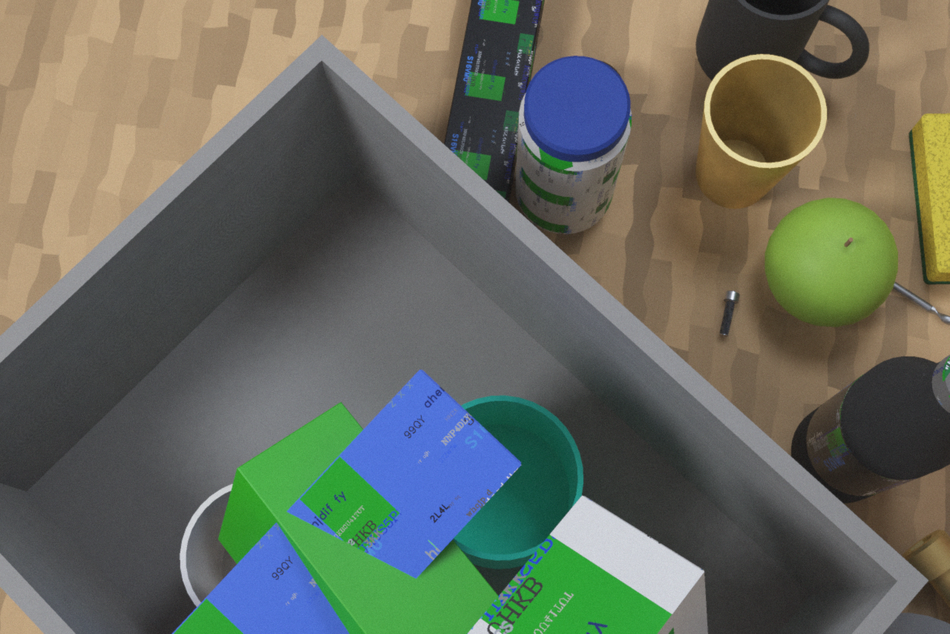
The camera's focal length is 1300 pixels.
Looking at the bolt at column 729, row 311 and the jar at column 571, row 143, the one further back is the bolt.
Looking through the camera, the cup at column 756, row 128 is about 0.812 m away.
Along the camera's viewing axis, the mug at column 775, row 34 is 0.760 m out.
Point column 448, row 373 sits 0.799 m from the camera.
